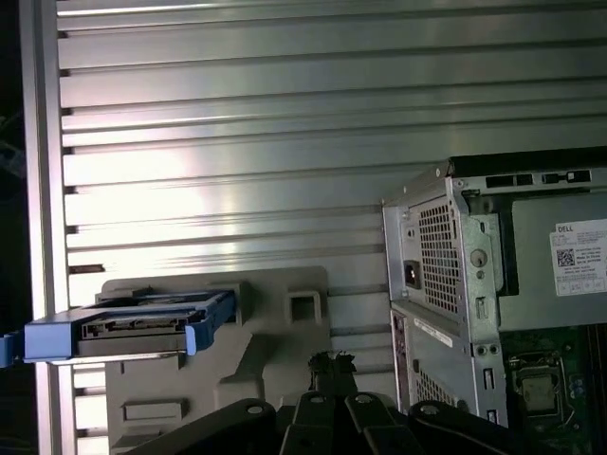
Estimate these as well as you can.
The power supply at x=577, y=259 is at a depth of 21.9 cm.
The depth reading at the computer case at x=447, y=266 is 26.0 cm.
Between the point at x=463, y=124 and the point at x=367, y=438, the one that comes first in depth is the point at x=367, y=438.
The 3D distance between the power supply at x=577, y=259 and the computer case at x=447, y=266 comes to 7.4 cm.
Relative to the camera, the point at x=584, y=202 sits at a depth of 22.0 cm.
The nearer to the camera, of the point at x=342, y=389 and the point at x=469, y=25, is the point at x=342, y=389.
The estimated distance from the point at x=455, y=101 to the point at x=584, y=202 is 20.0 cm.
